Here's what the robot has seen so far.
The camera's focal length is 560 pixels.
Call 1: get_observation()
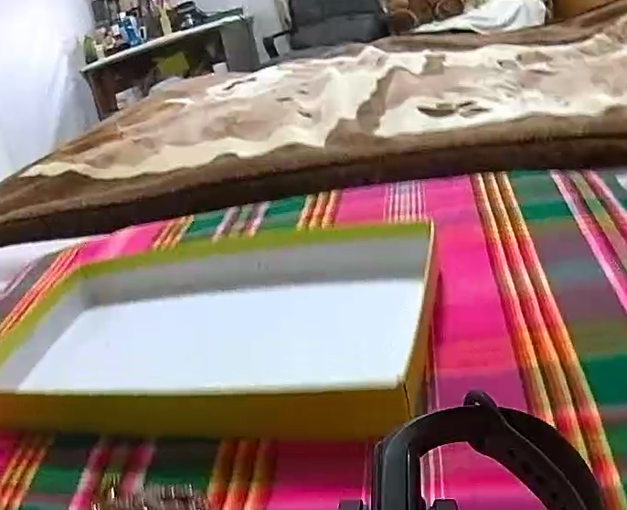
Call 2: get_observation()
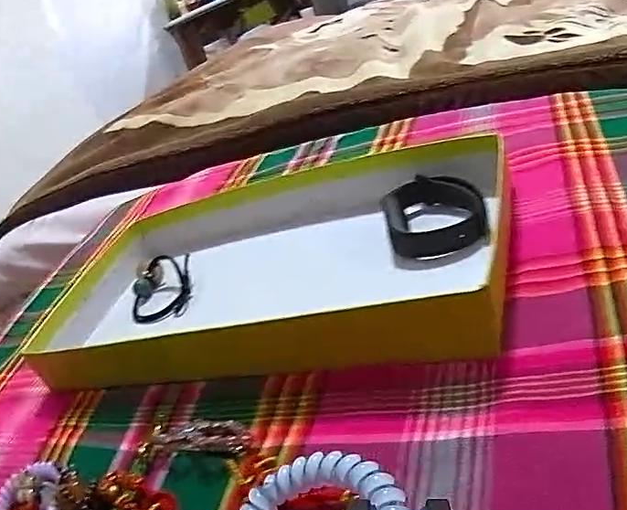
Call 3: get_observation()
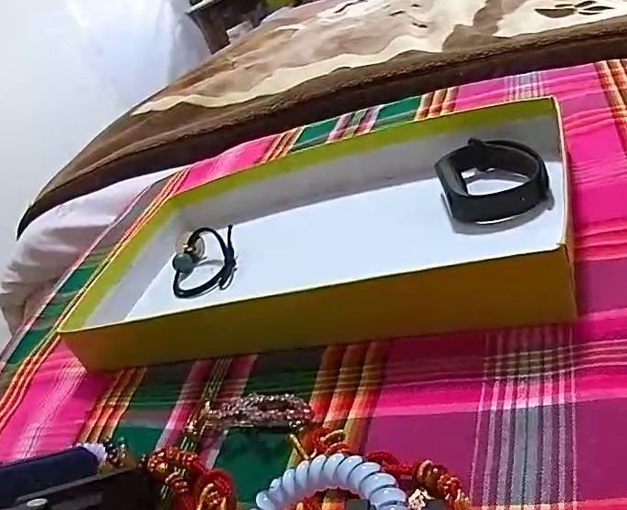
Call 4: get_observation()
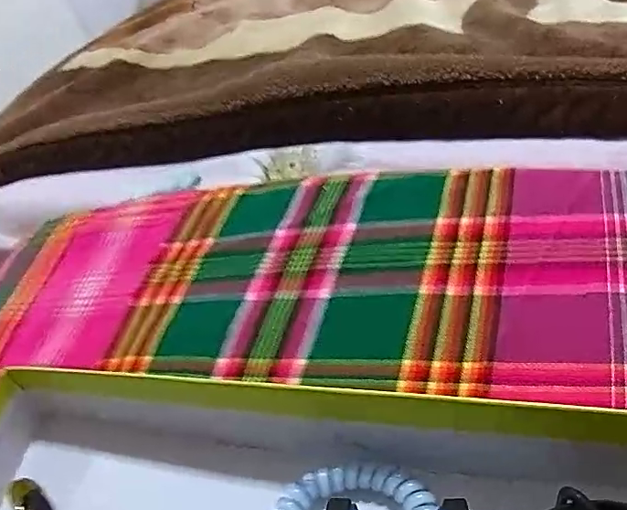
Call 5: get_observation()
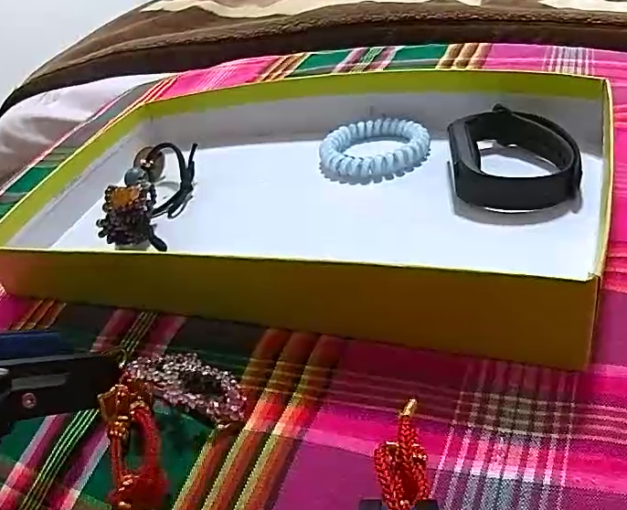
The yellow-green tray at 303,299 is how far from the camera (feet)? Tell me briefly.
Roughly 0.6 feet from the viewpoint.
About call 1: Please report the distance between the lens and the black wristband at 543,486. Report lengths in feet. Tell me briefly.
It's about 0.4 feet away.
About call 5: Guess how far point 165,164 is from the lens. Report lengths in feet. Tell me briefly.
1.1 feet or so.
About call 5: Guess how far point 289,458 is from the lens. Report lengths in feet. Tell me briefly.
Depth: 0.5 feet.
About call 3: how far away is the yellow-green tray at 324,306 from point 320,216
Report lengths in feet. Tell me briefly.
About 0.4 feet apart.
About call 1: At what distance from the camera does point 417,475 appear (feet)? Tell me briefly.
Close to 0.4 feet.
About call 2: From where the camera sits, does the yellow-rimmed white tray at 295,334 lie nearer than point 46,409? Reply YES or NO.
YES
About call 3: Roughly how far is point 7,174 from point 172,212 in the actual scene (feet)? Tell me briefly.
Roughly 4.8 feet in a straight line.
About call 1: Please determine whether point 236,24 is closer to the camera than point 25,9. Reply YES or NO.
NO
